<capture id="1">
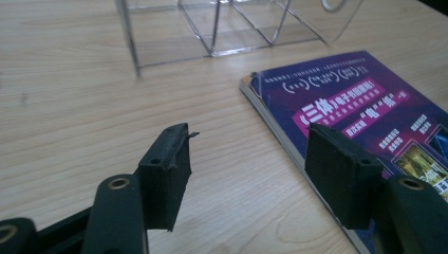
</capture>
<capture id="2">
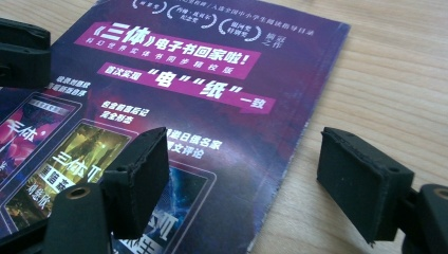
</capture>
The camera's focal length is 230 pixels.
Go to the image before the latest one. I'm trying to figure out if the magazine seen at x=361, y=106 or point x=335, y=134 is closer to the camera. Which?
Point x=335, y=134.
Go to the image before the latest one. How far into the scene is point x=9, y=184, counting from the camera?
Maybe 14.7 centimeters.
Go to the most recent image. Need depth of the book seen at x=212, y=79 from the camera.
Approximately 13.1 centimeters.
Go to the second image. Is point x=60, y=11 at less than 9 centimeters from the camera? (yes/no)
no
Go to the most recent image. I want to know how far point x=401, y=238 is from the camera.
It's roughly 7.5 centimeters from the lens.
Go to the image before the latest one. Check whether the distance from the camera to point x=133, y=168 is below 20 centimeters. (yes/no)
yes
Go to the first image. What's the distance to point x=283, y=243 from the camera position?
Somewhere near 14.7 centimeters.
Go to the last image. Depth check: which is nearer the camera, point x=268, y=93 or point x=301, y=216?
It's point x=301, y=216.
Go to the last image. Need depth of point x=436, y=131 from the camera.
About 10.6 centimeters.
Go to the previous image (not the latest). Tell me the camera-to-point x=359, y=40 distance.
It's 31.7 centimeters away.
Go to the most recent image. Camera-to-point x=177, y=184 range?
I'd estimate 10.3 centimeters.
